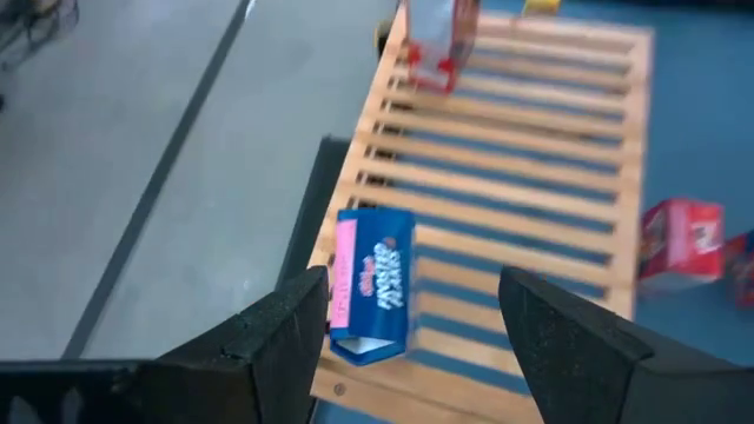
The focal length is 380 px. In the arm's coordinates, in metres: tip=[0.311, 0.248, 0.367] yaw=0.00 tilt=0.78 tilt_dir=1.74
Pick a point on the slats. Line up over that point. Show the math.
Slats: pixel (460, 276)
Going straight down, the gripper lands at: (438, 344)
Gap right in the picture ≈ 0.021 m
Gap up in the picture ≈ 0.051 m
Picture right, in the arm's axes = (cos(yaw), sin(yaw)) = (cos(0.00), sin(0.00)) = (1.000, 0.000)
Picture up, in the arm's axes = (-sin(yaw), cos(yaw)) = (0.000, 1.000)
Move = gap right × picture right + gap up × picture up = 0.021 × (1.000, 0.000) + 0.051 × (0.000, 1.000) = (0.021, 0.051) m
Goal = tip + move = (0.311, 0.248) + (0.021, 0.051) = (0.332, 0.299) m
Length of the move = √(0.021² + 0.051²) = 0.055 m
Lined up to begin with (within 0.02 m)? 0.055 ≥ 0.02, so no
